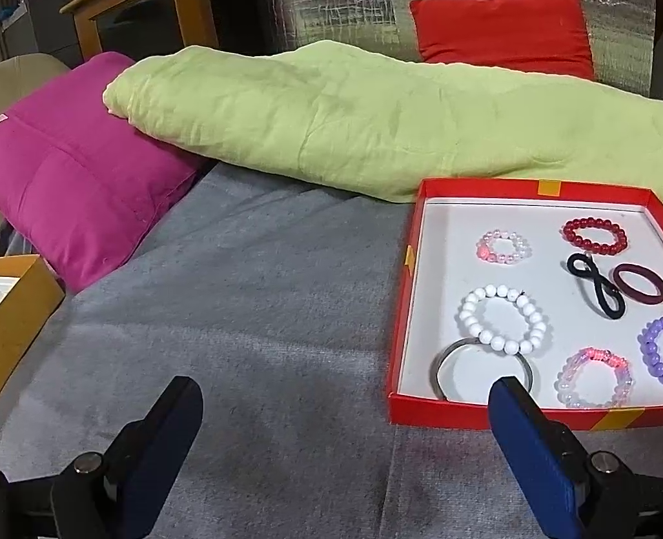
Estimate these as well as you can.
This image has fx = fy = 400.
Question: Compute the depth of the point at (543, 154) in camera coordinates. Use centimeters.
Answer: ~37.2 cm

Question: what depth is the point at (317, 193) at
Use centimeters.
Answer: ~45.2 cm

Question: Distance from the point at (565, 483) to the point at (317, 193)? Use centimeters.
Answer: ~41.6 cm

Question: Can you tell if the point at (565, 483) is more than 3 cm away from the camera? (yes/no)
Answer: Yes

